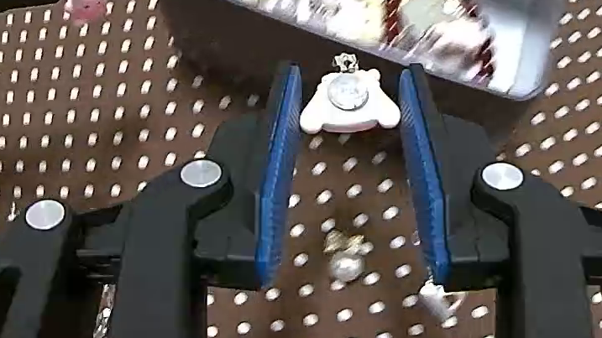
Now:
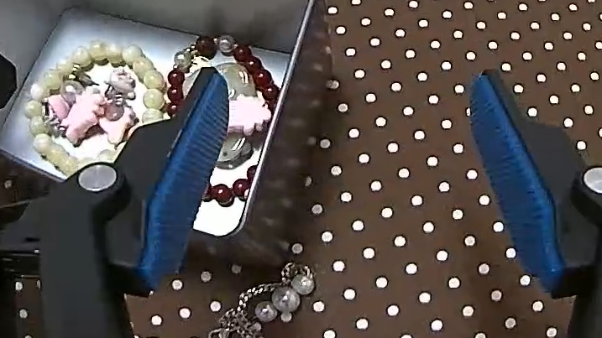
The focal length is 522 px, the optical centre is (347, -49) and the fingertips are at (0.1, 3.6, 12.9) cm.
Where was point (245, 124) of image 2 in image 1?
[467, 43]
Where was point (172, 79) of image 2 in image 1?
[390, 0]
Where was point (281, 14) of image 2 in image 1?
out of view
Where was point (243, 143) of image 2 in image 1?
[461, 61]
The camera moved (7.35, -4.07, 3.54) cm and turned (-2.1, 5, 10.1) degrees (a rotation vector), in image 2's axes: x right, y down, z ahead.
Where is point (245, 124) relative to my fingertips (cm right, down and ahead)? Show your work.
Match in image 1: (467, 43)
Lens distortion: small
Corrected for the turn = (467, 43) rotated by (2.1, -5, -10.1) degrees = (432, 4)
Shift in x = 432 - 245 = 187 px
Pixels from centre = 432 - 347 = 85 px
Depth = (focal length * move right - pixels from centre * move ahead) / shift = (522 * 7.35 - 85 * 3.54) / 187 = (3836.7 - 300.9) / 187 = 3535.8 / 187 = 18.9 cm
Right of the camera: about -3.9 cm
Down from the camera: about 6.6 cm
From the fingertips = (right, down, depth) - fingertips = (-3.9, 6.6, 18.9) - (0.1, 3.6, 12.9) = (-4.0, 3.0, 6.0) cm
Would closing now pinch that exact spot? no
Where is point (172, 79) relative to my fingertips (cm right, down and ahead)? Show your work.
Match in image 1: (390, 0)
Lens distortion: significant, but it mostly cancels in the depth
Corrected for the turn = (390, 0) rotated by (2.1, -5, -10.1) degrees = (351, -24)
Shift in x = 351 - 172 = 179 px
Pixels from centre = 351 - 347 = 4 px
Depth = (focal length * move right - pixels from centre * move ahead) / shift = (522 * 7.35 - 4 * 3.54) / 179 = (3836.7 - 14.16) / 179 = 3822.54 / 179 = 21.4 cm
Right of the camera: about -7.6 cm
Down from the camera: about 5.6 cm
From the fingertips = (right, down, depth) - fingertips = (-7.6, 5.6, 21.4) - (0.1, 3.6, 12.9) = (-7.7, 2.0, 8.5) cm
Would closing now pinch that exact spot? no
